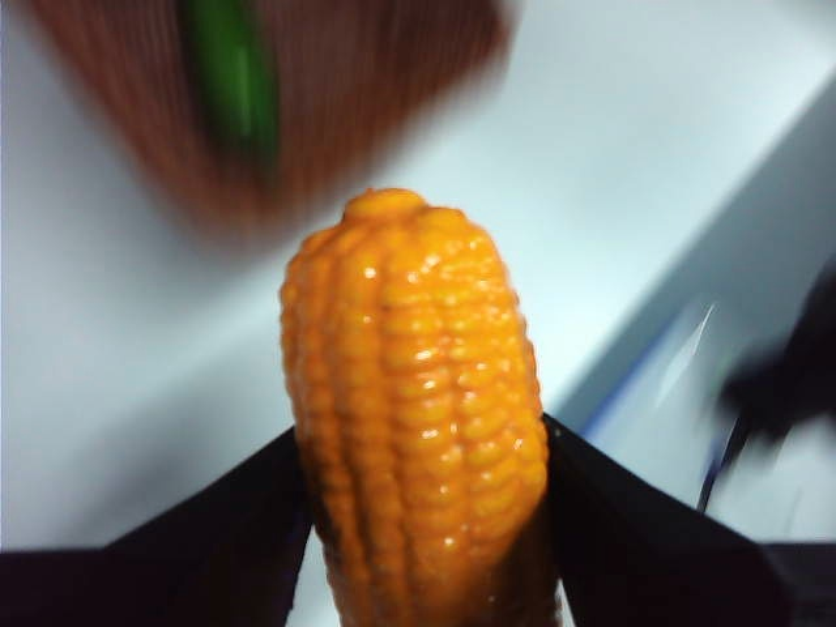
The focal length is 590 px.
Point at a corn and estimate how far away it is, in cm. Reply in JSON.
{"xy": [416, 418], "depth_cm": 9.2}
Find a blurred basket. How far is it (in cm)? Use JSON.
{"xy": [315, 92], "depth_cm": 37.8}
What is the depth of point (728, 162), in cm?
53.5
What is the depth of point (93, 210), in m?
0.344
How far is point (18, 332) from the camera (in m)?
0.309
